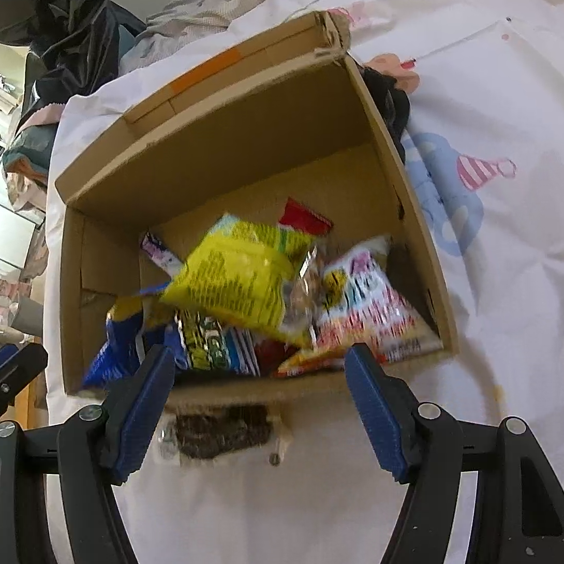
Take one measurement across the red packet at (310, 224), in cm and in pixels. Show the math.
Real span ~ 4.1 cm
Edges: (283, 211), (328, 233)
Span in pixels = sqrt((328 - 283)**2 + (233 - 211)**2) = 50 px
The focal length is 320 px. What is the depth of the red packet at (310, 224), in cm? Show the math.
Distance from the camera = focal length * real span / span in pixels = 320 * 4.1 / 50 = 26.2 cm
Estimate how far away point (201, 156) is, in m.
0.242
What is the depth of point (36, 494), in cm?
5.2
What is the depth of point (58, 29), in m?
0.628
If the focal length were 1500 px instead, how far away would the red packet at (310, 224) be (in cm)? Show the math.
Distance from the camera = focal length * real span / span in pixels = 1500 * 4.1 / 50 = 123.0 cm
